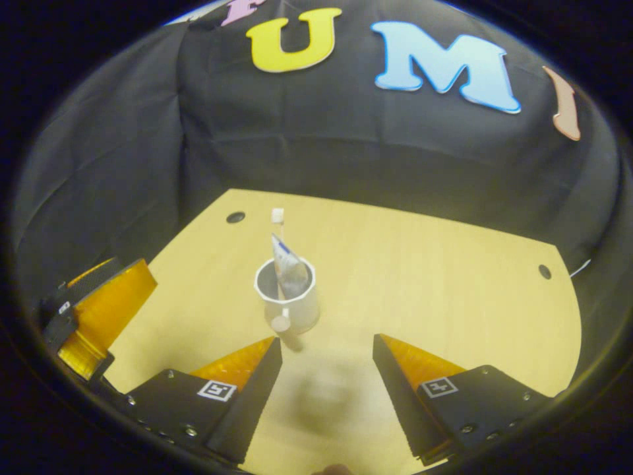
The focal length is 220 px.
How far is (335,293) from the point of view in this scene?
1.338 ft

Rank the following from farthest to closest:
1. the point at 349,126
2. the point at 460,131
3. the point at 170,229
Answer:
1. the point at 170,229
2. the point at 349,126
3. the point at 460,131

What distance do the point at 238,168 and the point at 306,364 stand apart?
72.5 cm

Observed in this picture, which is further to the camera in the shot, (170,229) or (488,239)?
(170,229)

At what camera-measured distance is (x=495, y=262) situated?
0.42 metres

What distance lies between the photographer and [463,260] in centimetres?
44.7

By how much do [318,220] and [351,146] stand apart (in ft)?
0.80

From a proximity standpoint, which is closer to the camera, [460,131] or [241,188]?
[460,131]

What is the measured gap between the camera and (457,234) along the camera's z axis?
50.8 centimetres

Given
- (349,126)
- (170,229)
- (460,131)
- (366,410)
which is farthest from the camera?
(170,229)

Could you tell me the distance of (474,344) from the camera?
0.930ft

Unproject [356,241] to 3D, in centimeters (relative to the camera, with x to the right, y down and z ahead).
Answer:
(9.7, 1.0, 52.0)

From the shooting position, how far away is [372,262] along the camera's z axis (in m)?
0.47

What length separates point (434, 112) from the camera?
356mm

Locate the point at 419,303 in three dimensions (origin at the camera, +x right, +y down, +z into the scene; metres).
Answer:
(0.205, 0.145, 0.378)

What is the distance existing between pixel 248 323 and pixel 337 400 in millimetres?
221

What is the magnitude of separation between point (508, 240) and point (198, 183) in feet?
3.97

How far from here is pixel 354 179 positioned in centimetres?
57.5

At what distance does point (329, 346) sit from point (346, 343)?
29 millimetres

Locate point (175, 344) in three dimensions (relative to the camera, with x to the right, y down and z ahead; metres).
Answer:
(-0.290, 0.235, 0.318)

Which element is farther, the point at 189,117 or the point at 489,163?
the point at 189,117

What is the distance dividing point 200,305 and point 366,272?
37.3 centimetres

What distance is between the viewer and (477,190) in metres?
0.42
